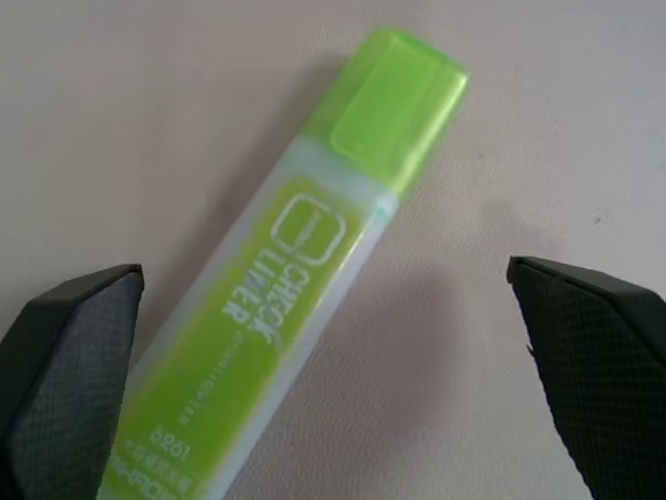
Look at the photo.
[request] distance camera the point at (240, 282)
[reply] 9.4 cm.
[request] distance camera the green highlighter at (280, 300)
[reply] 9.5 cm.
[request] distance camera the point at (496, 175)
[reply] 12.4 cm.
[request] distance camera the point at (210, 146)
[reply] 11.4 cm.
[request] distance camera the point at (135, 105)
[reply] 11.3 cm.
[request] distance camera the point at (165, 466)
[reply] 8.6 cm.
